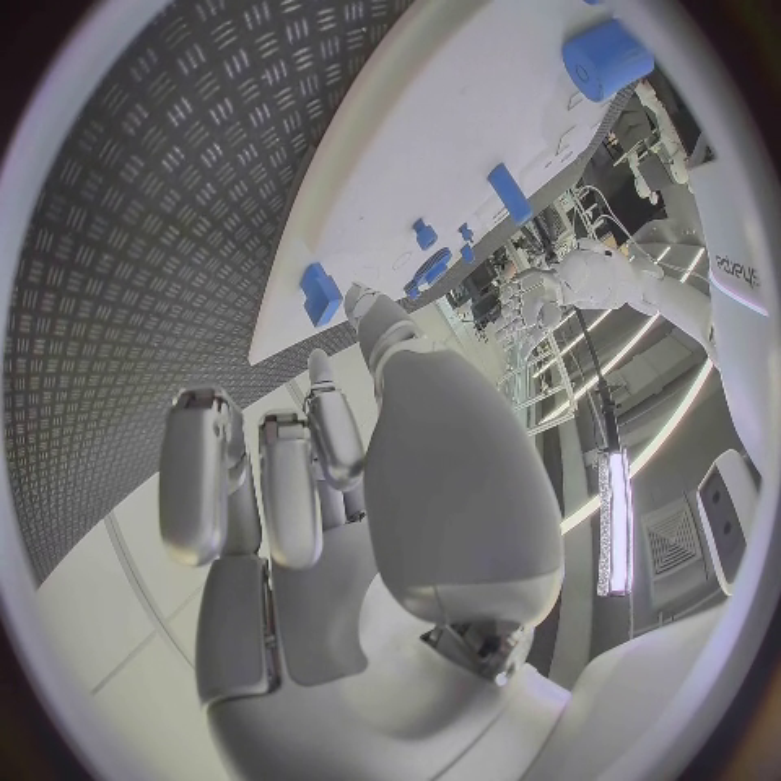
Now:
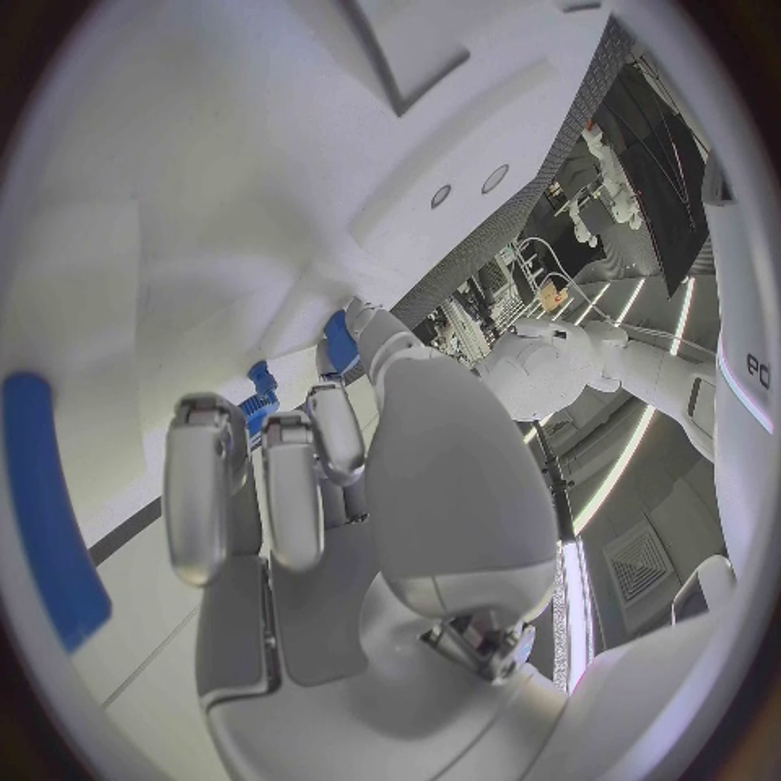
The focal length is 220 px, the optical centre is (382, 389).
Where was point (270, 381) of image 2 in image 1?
[468, 232]
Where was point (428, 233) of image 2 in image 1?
[536, 177]
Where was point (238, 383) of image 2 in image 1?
[452, 230]
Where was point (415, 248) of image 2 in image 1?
[529, 183]
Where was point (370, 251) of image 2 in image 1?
[519, 181]
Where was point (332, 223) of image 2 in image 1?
[517, 168]
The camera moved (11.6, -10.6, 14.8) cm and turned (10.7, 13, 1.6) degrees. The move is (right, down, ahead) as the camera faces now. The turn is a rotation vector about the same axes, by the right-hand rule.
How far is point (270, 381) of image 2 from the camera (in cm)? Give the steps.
Match in image 1: (468, 232)
Lens distortion: too large to triangulate
Estimated depth ≈ 12.9 cm
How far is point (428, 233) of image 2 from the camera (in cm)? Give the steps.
Match in image 1: (536, 177)
Lens distortion: too large to triangulate
Estimated depth ≈ 12.8 cm
